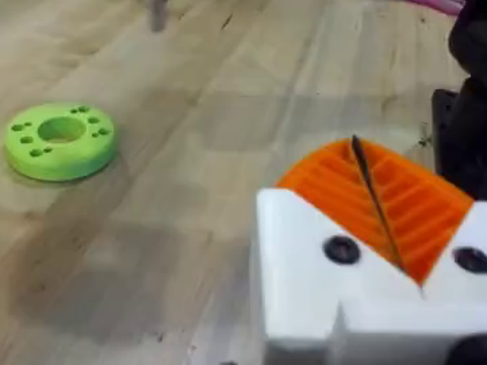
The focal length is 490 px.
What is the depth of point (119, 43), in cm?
61.9
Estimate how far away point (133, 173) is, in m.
0.43
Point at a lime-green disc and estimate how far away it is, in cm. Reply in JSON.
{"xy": [60, 139], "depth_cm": 44.4}
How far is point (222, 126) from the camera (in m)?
0.50
